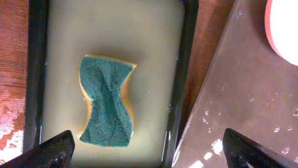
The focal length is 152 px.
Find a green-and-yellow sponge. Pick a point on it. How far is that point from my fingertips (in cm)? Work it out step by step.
Where the fingertips would meet: pixel (147, 138), depth ≈ 9.5 cm
Green-and-yellow sponge: pixel (106, 100), depth ≈ 19.2 cm
Forward = object depth - fingertip depth = 19.2 - 9.5 = 9.7 cm
Right of the fingertips ≈ -5.4 cm
Down from the fingertips ≈ -1.4 cm
Distance = sqrt(forward^2 + right^2 + down^2) = sqrt(9.7^2 + (-5.4)^2 + (-1.4)^2) = 11.2 cm
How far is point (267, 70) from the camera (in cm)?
26.8
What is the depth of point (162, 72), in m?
0.229
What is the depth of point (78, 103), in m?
0.215
